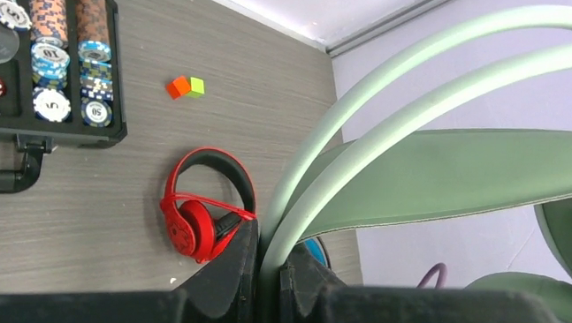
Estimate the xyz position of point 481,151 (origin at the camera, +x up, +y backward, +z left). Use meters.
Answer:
(0.003, -0.114, -0.057)

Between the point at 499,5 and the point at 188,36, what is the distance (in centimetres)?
63.1

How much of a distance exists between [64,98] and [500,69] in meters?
0.485

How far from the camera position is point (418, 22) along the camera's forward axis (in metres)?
0.920

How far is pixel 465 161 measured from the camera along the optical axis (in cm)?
11.3

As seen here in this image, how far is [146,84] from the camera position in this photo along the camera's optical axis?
59.6 centimetres

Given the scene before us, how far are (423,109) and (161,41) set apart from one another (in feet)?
2.049

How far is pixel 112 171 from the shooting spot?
522 mm

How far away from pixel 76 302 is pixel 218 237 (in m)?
0.520

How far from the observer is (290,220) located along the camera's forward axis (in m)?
0.100

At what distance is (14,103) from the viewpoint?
16.29 inches

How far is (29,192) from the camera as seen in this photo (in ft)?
1.441

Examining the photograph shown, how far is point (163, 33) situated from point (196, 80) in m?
0.098

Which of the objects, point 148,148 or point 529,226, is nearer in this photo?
point 148,148

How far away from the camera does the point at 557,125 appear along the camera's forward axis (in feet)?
2.372

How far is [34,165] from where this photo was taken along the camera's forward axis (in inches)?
16.65

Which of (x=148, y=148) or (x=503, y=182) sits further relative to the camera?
(x=148, y=148)

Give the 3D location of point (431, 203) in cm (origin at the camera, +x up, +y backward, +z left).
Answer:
(-1.2, -11.0, -4.2)

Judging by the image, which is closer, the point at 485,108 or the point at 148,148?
the point at 148,148

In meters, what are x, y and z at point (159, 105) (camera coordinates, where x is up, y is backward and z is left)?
(0.089, -0.605, 0.201)

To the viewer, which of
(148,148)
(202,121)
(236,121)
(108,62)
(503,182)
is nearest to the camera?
(503,182)

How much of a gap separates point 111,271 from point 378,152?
1.606 ft

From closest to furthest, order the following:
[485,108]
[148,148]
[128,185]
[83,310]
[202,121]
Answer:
[83,310] < [128,185] < [148,148] < [202,121] < [485,108]
